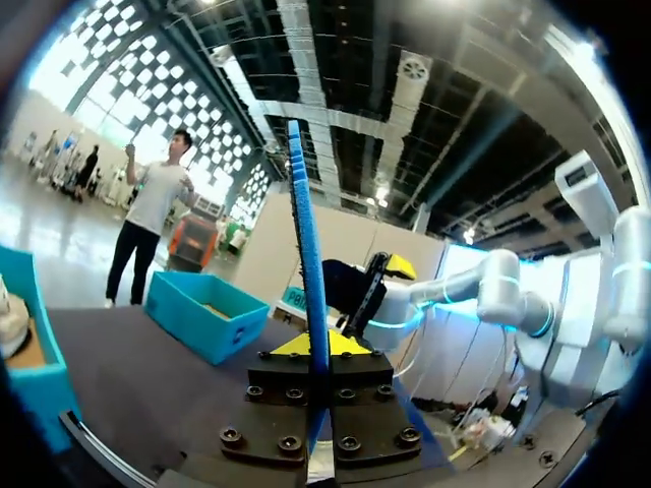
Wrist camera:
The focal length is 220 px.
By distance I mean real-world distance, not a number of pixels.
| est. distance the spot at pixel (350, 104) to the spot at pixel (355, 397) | 563 centimeters |
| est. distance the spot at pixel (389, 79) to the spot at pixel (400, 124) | 105 centimeters |
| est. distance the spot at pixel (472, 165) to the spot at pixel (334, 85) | 367 centimeters |
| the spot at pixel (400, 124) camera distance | 386 centimeters |
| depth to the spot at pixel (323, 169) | 671 centimeters |
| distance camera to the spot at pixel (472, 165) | 378 centimeters |
